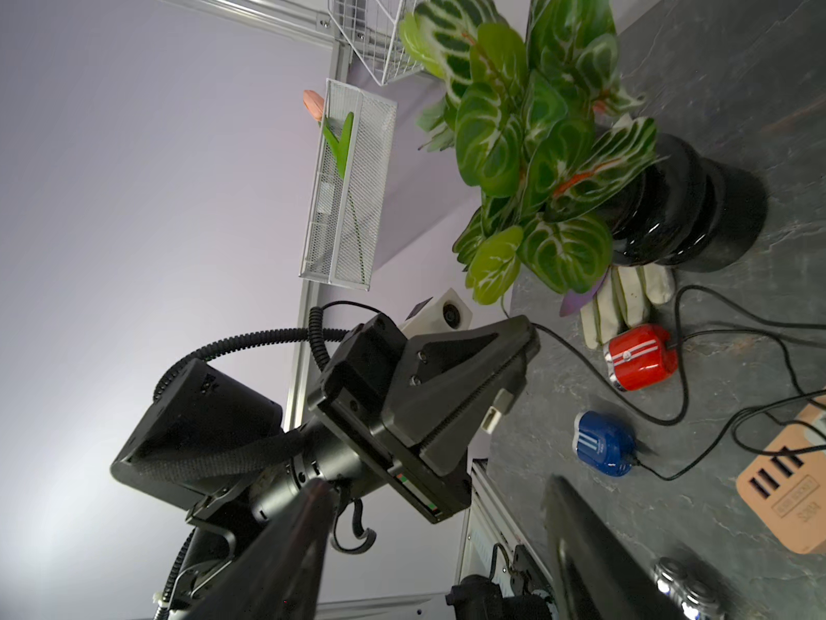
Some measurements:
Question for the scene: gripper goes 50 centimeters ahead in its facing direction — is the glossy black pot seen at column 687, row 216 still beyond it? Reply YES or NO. NO
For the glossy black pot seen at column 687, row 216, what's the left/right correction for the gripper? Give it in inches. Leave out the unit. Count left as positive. -7.5
